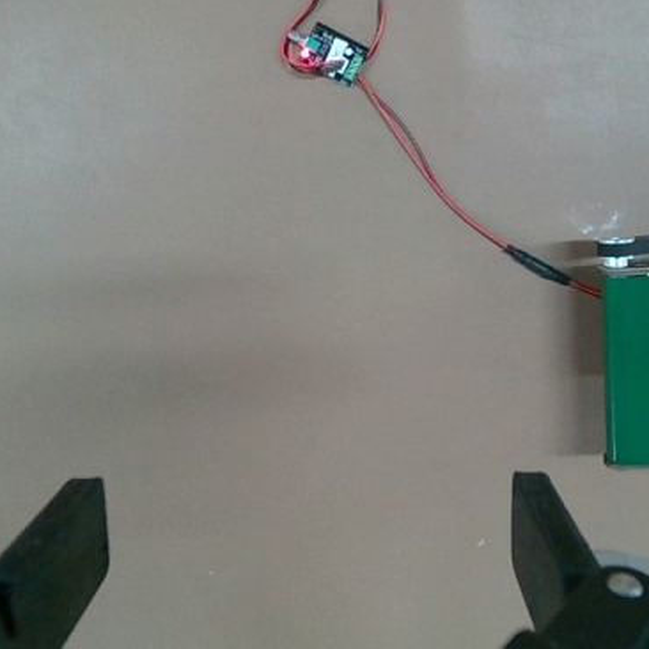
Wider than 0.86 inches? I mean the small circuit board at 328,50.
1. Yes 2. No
1

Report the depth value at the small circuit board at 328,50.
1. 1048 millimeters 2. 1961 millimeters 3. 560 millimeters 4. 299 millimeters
3

